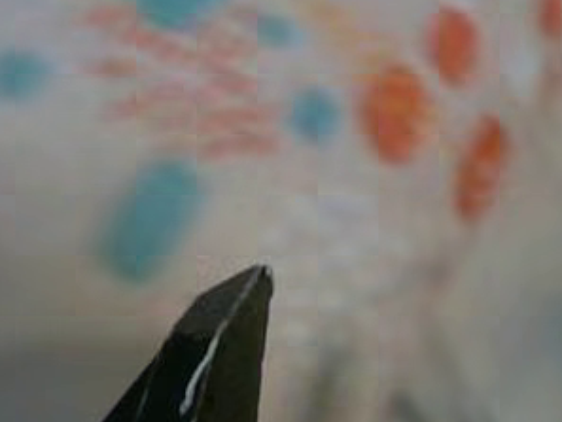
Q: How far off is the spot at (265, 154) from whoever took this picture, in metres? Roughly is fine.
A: Its depth is about 0.24 metres.
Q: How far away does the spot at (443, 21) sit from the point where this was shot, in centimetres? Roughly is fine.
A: Depth: 29 centimetres.
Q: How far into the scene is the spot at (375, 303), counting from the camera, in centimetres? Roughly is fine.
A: I'd estimate 26 centimetres.
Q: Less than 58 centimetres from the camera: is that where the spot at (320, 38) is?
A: yes
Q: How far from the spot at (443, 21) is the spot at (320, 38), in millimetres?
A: My estimate is 57 millimetres.
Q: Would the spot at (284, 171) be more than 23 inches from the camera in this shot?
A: no
